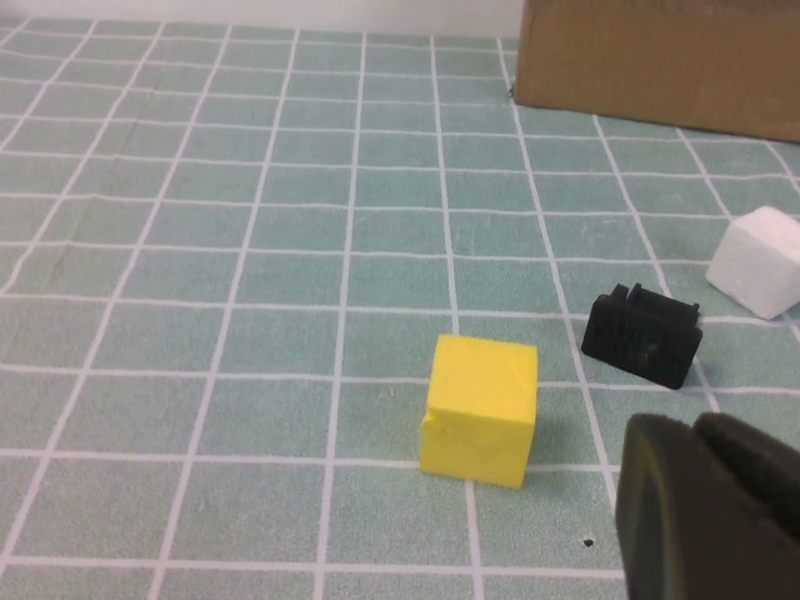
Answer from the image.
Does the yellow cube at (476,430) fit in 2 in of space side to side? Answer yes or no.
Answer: yes
